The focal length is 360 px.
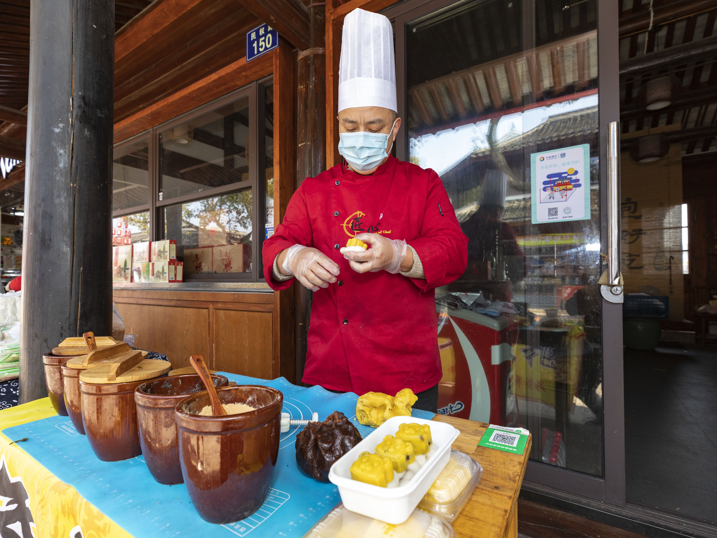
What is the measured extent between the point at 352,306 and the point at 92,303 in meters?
1.03

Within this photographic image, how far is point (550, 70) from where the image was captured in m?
2.12

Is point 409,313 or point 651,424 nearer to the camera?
point 409,313

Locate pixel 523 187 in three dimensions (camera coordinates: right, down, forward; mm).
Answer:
(1012, -498, 2197)

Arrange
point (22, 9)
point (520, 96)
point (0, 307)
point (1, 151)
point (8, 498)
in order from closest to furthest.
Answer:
1. point (8, 498)
2. point (0, 307)
3. point (520, 96)
4. point (22, 9)
5. point (1, 151)

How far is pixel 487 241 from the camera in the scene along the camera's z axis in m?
2.33

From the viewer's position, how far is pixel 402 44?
2.52m

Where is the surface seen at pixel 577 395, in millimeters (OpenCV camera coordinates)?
(1249, 722, 2048)

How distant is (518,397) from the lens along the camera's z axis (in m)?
2.22

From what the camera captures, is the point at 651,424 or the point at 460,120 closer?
the point at 460,120

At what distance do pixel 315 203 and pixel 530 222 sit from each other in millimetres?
1409

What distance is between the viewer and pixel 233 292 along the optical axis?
3420mm

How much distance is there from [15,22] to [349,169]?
13.7 ft

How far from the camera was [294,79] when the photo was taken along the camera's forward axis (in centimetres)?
312

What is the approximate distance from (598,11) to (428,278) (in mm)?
1934

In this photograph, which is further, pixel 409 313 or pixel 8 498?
pixel 409 313

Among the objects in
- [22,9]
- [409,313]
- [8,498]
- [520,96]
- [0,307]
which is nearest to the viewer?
[8,498]

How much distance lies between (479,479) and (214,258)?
3.79m

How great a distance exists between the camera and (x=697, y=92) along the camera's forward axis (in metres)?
5.88

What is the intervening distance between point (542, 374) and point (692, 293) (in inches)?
348

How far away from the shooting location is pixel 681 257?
826 cm

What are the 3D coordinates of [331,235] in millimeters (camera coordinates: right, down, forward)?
(-113, -138, 1454)

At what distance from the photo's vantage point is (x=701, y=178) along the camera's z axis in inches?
340
